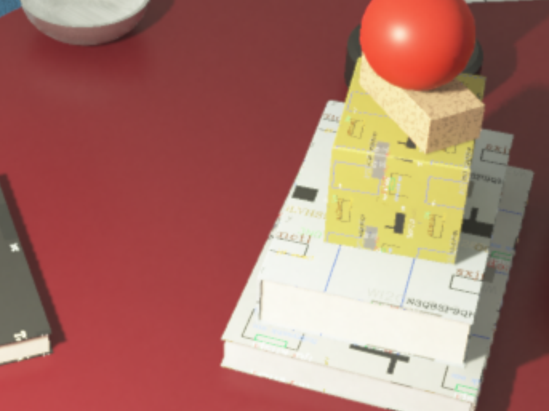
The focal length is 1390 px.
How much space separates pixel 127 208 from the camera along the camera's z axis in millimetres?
888

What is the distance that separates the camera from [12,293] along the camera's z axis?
0.80 meters

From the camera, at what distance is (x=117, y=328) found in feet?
2.65

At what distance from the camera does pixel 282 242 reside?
2.571 ft

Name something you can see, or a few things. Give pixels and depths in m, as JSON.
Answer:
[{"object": "box", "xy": [394, 183], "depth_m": 0.747}]
